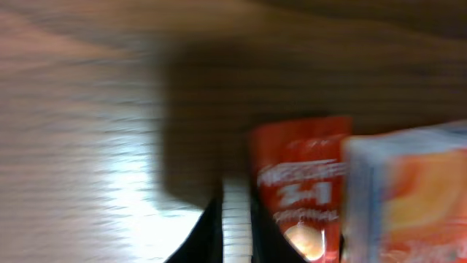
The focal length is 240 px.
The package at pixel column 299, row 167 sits 3.4 centimetres from the gripper's fingertips.
